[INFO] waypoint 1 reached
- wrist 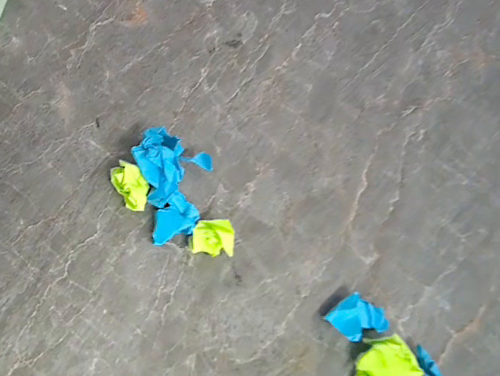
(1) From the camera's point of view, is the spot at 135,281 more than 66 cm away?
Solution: no
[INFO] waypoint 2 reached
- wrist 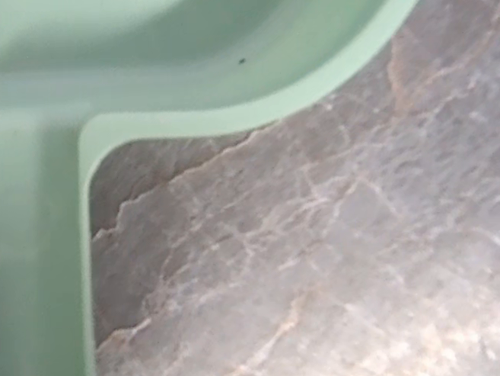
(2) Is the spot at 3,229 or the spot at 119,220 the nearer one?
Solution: the spot at 3,229
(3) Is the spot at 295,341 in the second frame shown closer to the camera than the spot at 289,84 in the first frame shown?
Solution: yes
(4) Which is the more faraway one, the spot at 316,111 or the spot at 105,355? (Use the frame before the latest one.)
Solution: the spot at 316,111
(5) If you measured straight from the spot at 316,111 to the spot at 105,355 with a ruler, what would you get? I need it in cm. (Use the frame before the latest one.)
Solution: around 19.8 cm
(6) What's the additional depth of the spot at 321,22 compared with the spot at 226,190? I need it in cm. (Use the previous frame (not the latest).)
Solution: around 6.9 cm
